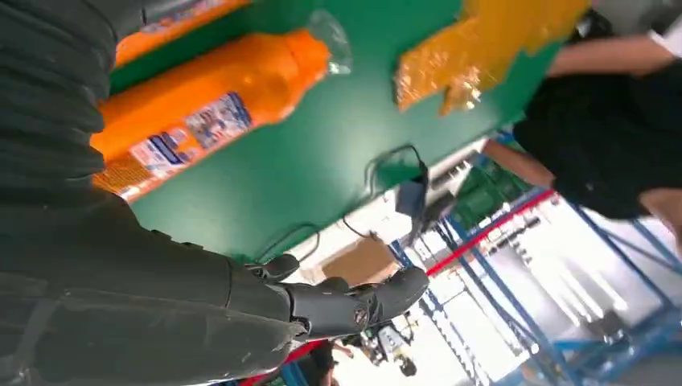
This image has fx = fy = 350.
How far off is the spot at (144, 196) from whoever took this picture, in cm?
Roughly 42.7 cm from the viewpoint.

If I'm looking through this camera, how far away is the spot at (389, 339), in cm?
Looks like 379.2 cm.

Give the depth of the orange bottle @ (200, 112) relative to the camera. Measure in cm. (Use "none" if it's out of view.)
Somewhere near 30.3 cm.

